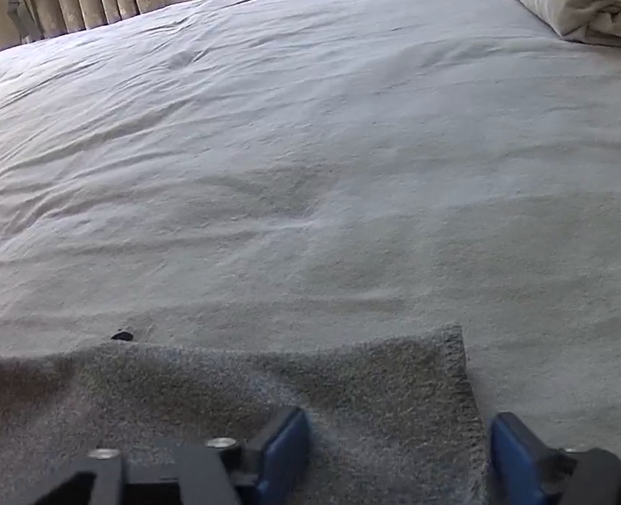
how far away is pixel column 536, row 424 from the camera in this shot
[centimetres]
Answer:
15.1 cm
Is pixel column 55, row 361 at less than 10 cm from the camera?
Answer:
no
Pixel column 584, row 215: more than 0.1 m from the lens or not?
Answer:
yes
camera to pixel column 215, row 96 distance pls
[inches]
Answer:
19.2 in
